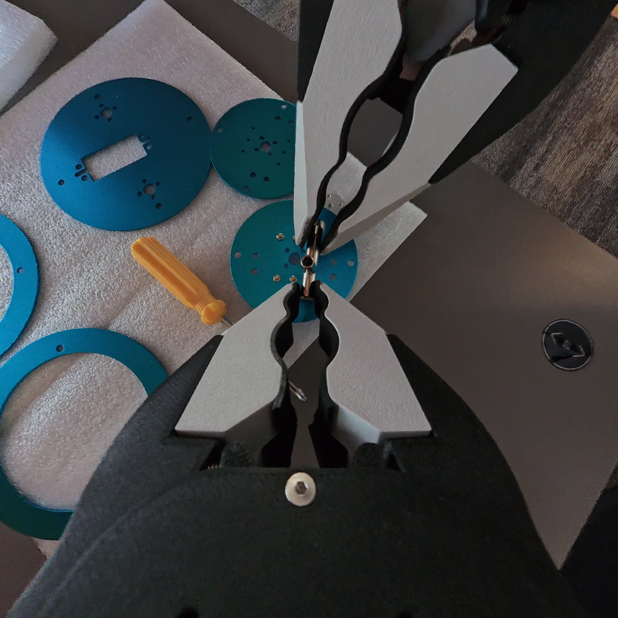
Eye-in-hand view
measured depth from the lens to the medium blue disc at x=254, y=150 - 186 mm.
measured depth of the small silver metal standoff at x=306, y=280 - 143 mm.
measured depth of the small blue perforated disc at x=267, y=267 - 165 mm.
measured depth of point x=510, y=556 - 42 mm.
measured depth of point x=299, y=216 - 137 mm.
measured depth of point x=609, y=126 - 1019 mm.
